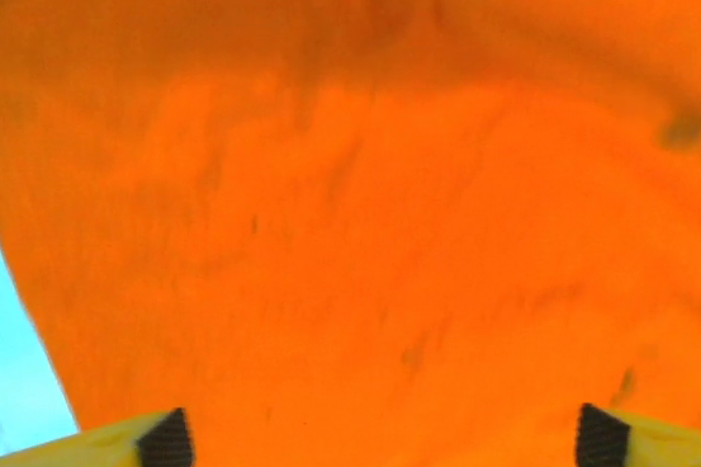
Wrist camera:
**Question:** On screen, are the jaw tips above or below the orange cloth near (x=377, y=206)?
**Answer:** below

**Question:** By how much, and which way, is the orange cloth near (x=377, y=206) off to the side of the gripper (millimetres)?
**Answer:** left: 1

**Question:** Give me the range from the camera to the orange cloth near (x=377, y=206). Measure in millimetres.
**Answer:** 200

